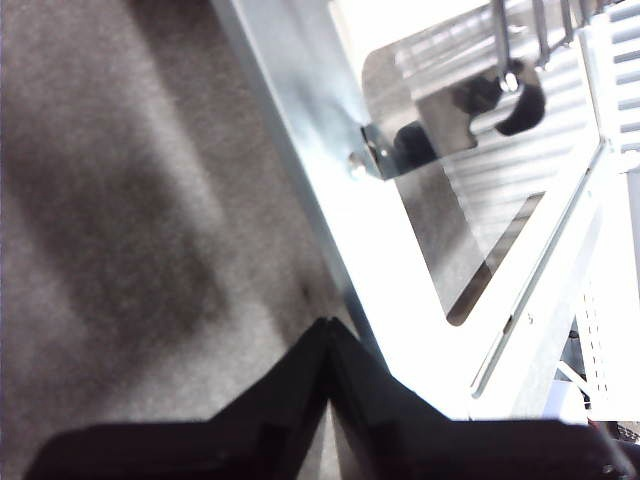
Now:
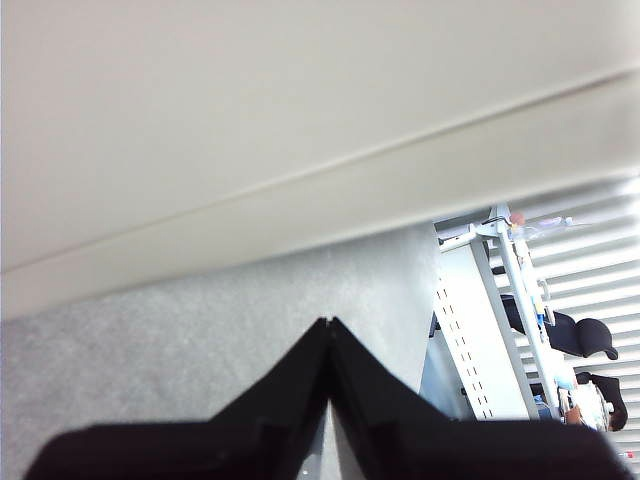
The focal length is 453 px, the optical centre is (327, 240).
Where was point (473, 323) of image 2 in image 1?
[606, 262]
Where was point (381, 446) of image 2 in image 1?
on the gripper
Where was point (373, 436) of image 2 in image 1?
on the gripper
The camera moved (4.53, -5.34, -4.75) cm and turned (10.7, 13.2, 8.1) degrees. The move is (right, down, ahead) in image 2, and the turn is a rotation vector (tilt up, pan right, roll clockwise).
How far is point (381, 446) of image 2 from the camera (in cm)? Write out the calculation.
Same point in image 1: it moves with the camera, so can't triangulate
Depth ≈ 6.2 cm
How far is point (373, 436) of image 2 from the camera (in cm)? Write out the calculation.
Same point in image 1: it moves with the camera, so can't triangulate
Depth ≈ 6.7 cm
